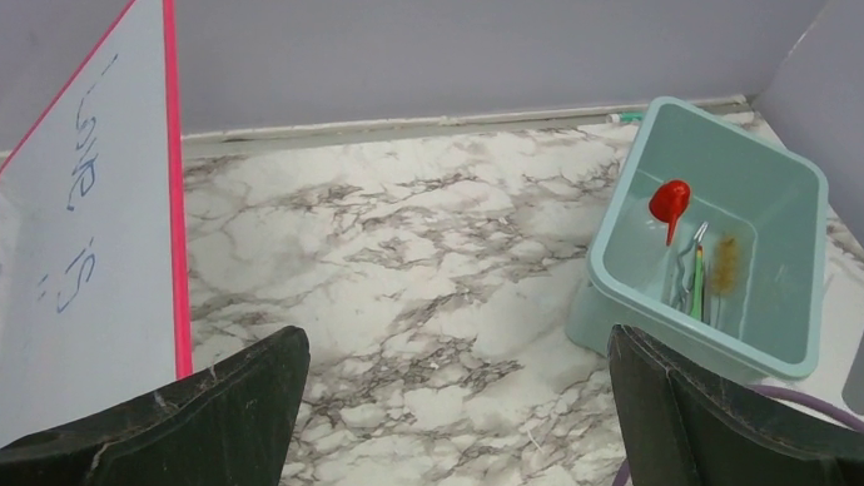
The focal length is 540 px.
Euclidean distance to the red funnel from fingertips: 43 centimeters
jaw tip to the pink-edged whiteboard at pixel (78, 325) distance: 30 centimeters
